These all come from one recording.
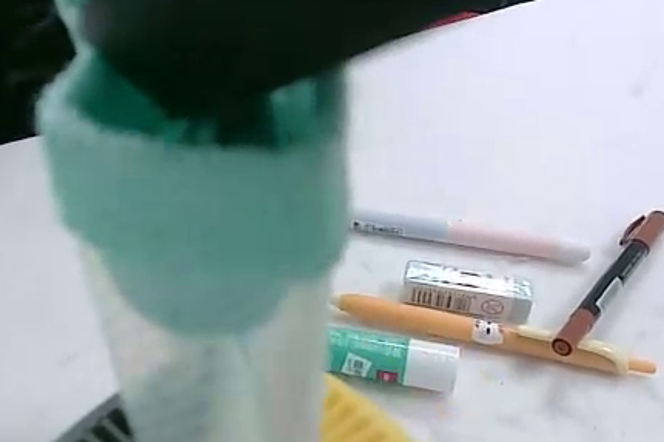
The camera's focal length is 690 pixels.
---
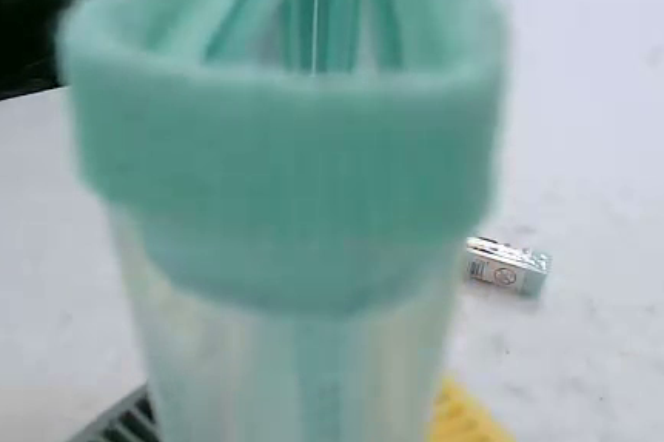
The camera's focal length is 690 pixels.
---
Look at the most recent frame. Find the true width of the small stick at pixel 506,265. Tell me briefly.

That'd be about 2.0 centimeters.

